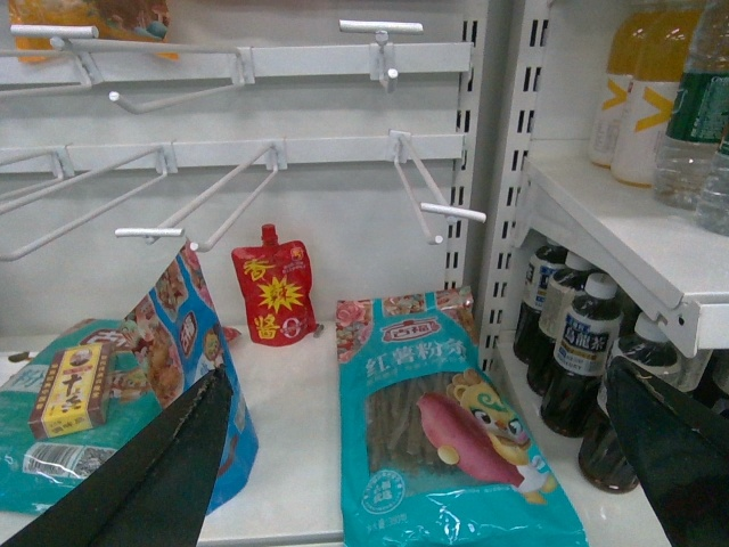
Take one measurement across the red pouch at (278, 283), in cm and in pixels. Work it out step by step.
Physical span ≈ 9.4 cm
Edges: (242, 292), (311, 276)
Apparent span = √((311 − 242)² + (292 − 276)²) = 71 px
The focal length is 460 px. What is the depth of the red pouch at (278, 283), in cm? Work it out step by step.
Distance from the camera = focal length × physical span ÷ apparent span = 460 × 9.4 ÷ 71 = 60.9 cm
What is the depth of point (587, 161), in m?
0.576
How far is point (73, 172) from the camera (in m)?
0.544
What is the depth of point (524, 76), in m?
0.549
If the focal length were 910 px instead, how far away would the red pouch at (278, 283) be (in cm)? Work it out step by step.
Distance from the camera = focal length × physical span ÷ apparent span = 910 × 9.4 ÷ 71 = 120.5 cm
